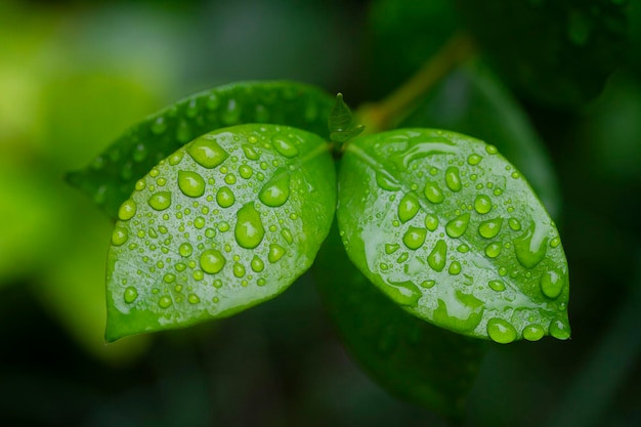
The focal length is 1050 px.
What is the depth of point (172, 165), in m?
0.132
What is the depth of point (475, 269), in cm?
12.9
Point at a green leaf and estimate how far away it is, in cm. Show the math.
Location: (195, 124)
Endpoints: (68, 179), (313, 87)
Size in pixels = √((313 - 68)² + (179 - 87)²) = 262 px
Real size ≈ 3.9 cm
Distance = focal length · real size / size in pixels = 1050 · 3.9 / 262 = 15.6 cm
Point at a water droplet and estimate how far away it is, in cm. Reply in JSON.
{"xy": [249, 226], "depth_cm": 12.8}
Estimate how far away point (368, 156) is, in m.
0.144
